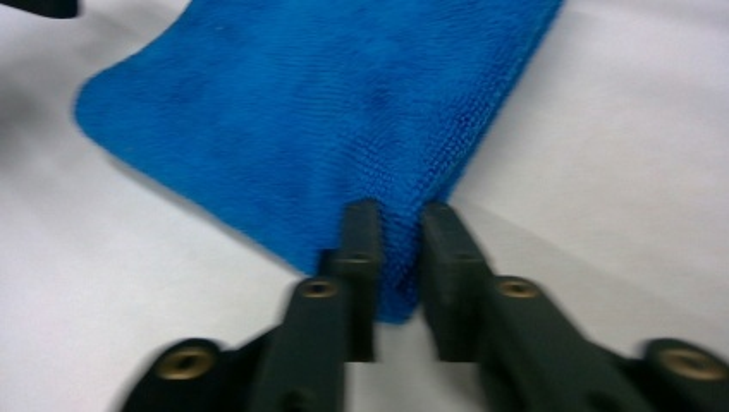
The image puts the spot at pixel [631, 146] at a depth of 0.114 m.
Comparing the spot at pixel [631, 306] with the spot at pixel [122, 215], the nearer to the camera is the spot at pixel [631, 306].
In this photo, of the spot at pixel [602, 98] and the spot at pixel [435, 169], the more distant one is the spot at pixel [602, 98].
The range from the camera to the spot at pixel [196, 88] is 0.166 m.
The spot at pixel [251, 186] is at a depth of 0.122 m.
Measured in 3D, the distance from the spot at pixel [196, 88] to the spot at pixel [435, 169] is 0.123 m.
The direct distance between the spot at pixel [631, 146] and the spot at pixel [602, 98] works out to 0.020 m.
